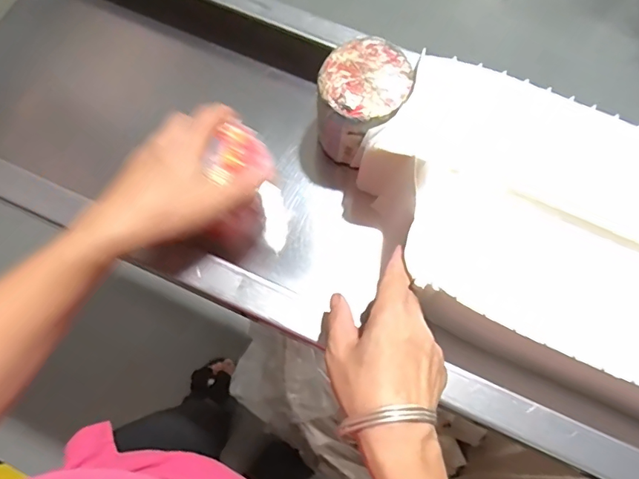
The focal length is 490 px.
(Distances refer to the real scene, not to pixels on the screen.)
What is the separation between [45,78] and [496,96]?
0.533 metres

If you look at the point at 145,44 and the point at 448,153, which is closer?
the point at 448,153

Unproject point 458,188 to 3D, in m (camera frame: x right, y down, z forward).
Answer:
(0.116, -0.042, 0.407)

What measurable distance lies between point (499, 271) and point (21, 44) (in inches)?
22.84

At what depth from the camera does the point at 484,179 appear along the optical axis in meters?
0.415

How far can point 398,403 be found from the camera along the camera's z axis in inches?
11.90

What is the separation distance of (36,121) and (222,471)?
48.7 centimetres

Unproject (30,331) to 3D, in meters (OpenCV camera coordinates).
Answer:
(-0.191, 0.061, 0.324)

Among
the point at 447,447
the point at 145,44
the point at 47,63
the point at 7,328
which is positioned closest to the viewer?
the point at 7,328

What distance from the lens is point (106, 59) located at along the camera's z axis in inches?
25.54

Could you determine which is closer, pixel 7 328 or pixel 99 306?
pixel 7 328

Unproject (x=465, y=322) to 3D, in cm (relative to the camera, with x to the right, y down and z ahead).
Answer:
(20.1, 11.5, 67.3)

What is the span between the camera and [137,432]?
0.609m

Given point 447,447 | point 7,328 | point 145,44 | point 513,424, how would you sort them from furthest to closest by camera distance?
1. point 447,447
2. point 145,44
3. point 513,424
4. point 7,328

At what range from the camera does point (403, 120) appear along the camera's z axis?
1.346 ft

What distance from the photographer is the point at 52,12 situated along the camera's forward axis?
1.883 feet

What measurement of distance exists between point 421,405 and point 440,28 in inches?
81.32

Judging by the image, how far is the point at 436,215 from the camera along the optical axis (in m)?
0.397

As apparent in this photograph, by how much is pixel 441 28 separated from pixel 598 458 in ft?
6.559

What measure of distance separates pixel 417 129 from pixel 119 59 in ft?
1.498

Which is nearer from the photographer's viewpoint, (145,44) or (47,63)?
(47,63)

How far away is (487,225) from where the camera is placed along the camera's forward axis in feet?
1.329

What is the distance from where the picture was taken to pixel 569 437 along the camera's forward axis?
39.2 centimetres
